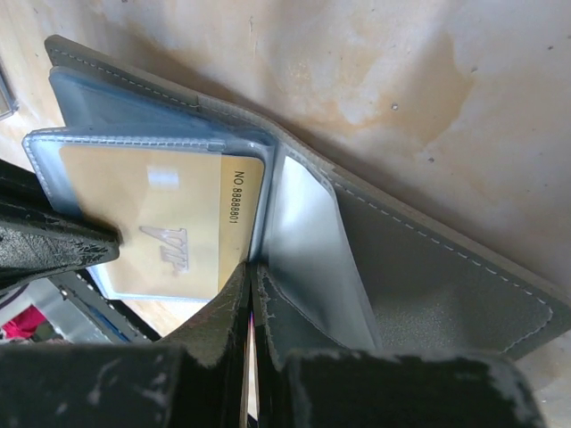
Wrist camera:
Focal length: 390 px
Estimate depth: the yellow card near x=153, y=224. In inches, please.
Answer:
4.9 inches.
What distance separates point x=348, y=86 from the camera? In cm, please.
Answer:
8.5 centimeters.
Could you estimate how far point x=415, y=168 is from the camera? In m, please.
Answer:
0.087 meters.
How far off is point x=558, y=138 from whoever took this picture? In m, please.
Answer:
0.068 meters.
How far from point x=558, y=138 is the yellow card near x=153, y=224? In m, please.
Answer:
0.107 meters.
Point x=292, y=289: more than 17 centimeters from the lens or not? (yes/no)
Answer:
No.
